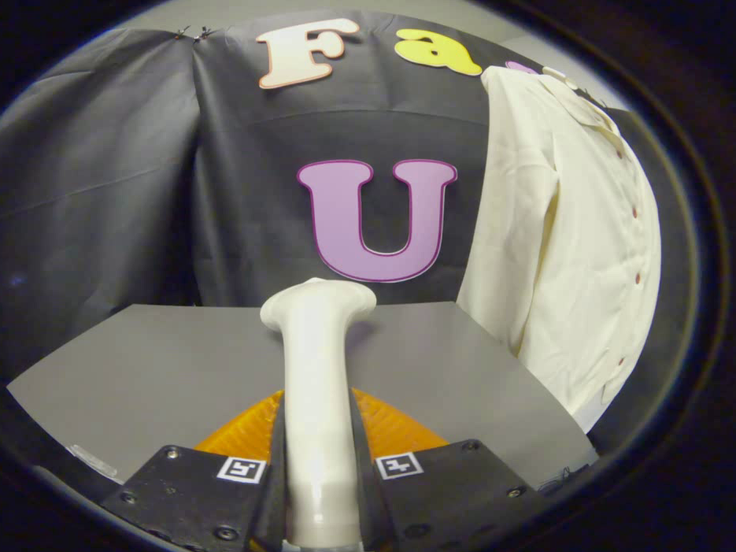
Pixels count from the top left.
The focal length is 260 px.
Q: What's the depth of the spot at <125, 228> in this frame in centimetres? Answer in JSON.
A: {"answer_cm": 29.0}
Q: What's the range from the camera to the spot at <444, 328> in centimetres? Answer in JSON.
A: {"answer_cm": 26.6}
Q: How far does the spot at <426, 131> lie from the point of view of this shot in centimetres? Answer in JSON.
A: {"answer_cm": 46.5}
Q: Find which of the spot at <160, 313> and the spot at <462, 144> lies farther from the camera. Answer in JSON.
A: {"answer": "spot at <462, 144>"}
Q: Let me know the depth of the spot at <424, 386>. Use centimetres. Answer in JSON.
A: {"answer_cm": 17.1}
